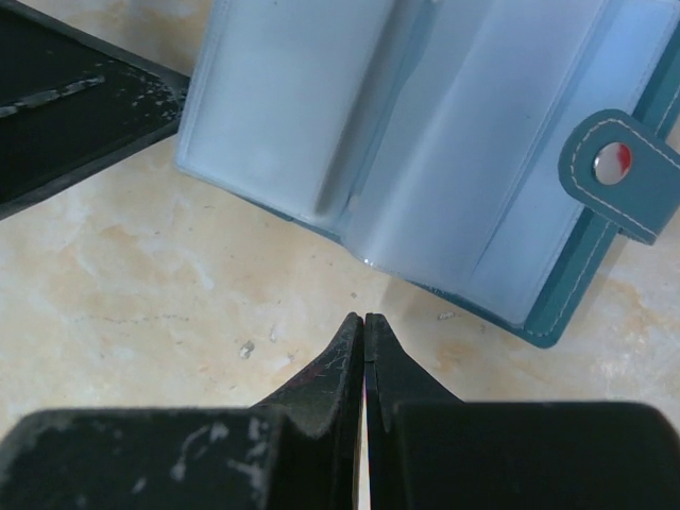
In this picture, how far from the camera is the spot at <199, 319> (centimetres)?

roughly 20.3 cm

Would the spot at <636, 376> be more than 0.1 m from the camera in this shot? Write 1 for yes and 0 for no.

1

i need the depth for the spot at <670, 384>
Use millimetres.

roughly 133 mm

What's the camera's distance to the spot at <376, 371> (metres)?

roughly 0.095 m

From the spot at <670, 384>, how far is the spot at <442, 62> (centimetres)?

roughly 12.0 cm

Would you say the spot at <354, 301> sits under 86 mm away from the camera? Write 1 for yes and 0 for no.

0

